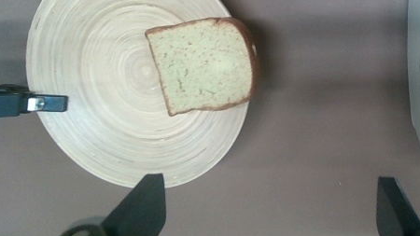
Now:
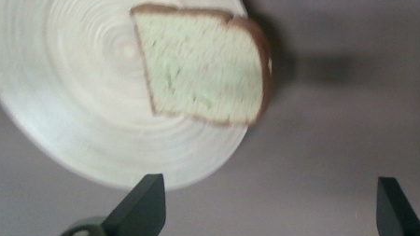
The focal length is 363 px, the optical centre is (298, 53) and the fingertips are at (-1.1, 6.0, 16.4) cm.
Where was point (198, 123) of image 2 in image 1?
[207, 116]
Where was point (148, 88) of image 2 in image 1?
[164, 94]
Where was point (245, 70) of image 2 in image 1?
[236, 55]
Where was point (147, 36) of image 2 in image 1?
[159, 51]
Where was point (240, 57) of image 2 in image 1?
[230, 46]
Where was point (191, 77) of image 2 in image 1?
[196, 75]
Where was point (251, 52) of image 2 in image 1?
[238, 39]
